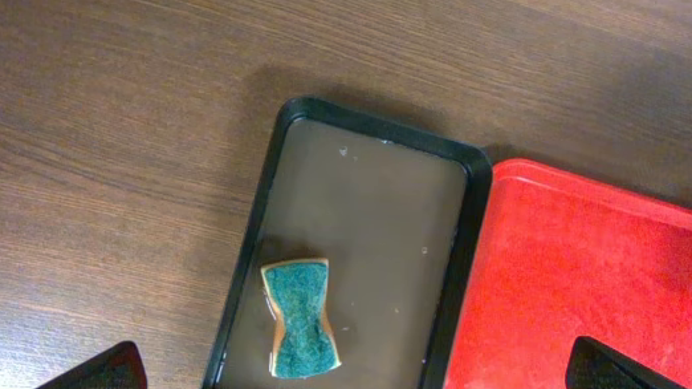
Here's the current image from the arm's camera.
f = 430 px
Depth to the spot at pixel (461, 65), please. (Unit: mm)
~418 millimetres

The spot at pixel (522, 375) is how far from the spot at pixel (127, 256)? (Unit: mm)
~367 millimetres

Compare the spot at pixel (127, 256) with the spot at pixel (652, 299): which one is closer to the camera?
the spot at pixel (127, 256)

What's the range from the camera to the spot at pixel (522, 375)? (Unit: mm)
~389 millimetres

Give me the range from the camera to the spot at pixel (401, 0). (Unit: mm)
~417 millimetres

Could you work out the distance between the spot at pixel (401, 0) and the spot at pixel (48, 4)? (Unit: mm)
~309 millimetres

